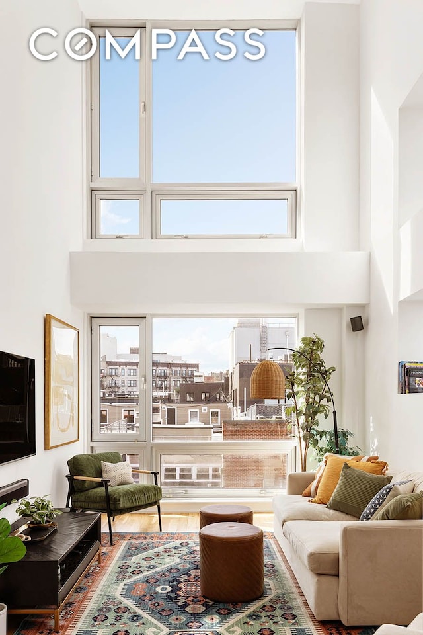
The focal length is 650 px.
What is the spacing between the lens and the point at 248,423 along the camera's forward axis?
282 inches

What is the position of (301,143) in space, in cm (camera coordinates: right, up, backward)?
(98, 189, -704)

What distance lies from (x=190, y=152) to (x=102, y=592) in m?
4.75

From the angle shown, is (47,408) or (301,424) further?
(301,424)

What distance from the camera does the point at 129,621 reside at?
3.76 meters

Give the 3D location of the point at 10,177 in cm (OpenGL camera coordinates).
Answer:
(-135, 94, -437)

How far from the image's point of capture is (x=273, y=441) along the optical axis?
7082 millimetres

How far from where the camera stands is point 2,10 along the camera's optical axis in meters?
4.22

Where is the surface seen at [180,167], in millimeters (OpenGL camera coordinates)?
(-350, 1678, -7227)

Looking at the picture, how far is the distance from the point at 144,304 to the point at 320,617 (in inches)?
139

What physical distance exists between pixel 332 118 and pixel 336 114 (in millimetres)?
55

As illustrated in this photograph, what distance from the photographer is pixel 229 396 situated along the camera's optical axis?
723cm

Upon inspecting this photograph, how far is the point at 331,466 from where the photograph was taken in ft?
17.3

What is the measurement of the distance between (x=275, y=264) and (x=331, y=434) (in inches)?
68.1

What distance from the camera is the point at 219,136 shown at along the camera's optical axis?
7.29 meters

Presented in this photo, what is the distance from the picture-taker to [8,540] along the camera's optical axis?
3033mm

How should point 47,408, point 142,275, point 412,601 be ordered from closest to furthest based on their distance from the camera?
point 412,601 < point 47,408 < point 142,275

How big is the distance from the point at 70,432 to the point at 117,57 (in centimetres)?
425

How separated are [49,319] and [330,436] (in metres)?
2.90

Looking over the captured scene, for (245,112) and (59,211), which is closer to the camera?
(59,211)

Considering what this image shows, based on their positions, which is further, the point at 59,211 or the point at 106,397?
the point at 106,397

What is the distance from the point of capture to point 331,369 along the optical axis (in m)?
6.27

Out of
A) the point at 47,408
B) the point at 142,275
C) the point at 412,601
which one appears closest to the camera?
the point at 412,601
